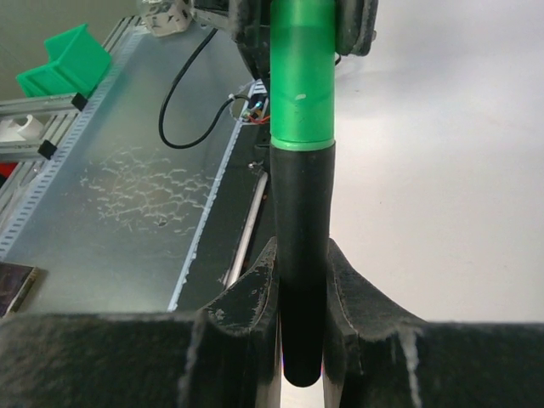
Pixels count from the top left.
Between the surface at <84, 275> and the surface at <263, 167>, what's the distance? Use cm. 28.6 cm
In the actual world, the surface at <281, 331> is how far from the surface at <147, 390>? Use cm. 8.2 cm
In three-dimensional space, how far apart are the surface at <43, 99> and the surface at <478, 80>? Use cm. 82.4 cm
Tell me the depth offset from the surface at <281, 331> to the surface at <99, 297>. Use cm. 38.5 cm
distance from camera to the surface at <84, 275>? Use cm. 52.5 cm
